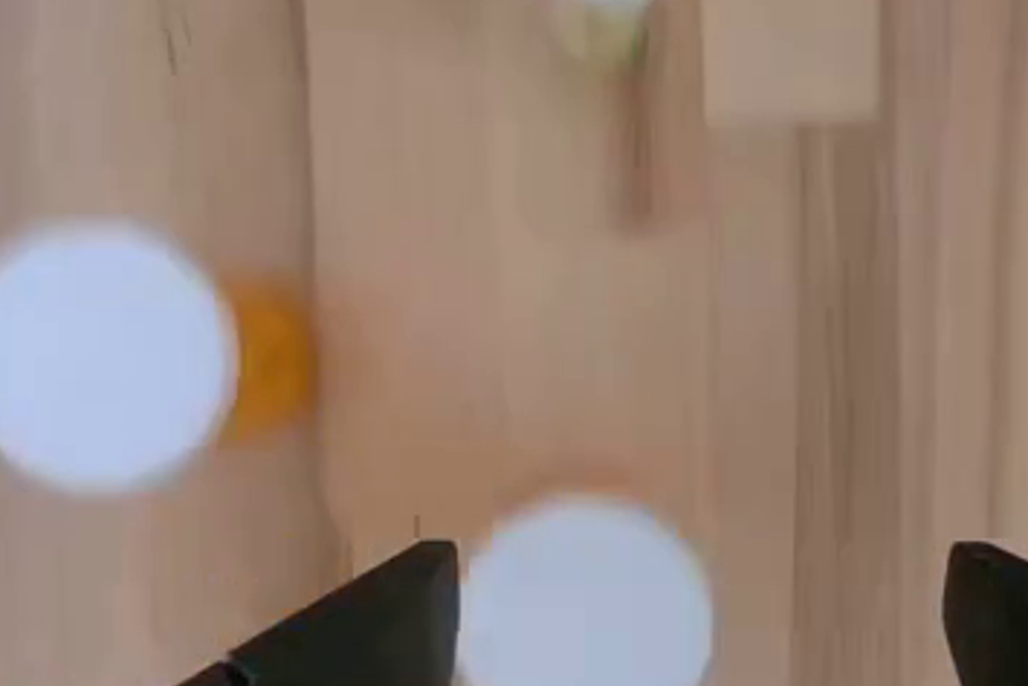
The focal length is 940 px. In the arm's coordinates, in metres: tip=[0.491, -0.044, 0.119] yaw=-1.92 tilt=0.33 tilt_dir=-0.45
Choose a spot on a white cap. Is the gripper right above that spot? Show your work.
White cap: pixel (94, 340)
Spot straight below the gripper: (656, 480)
Offset right in the picture ≈ -0.100 m
Offset up in the picture ≈ 0.030 m
Picture right, in the arm's axes = (cos(yaw), sin(yaw)) = (cos(-1.92), sin(-1.92)) = (-0.342, -0.940)
Picture up, in the arm's axes = (-sin(yaw), cos(yaw)) = (0.940, -0.342)
Move = offset right × picture right + offset up × picture up = -0.100 × (-0.342, -0.940) + 0.030 × (0.940, -0.342) = (0.062, 0.084) m
Goal = tip + move = (0.491, -0.044) + (0.062, 0.084) = (0.553, 0.040) m
Distance to move = √(0.062² + 0.084²) = 0.104 m
Lined up (within 0.02 m)? 0.104 ≥ 0.02, so no
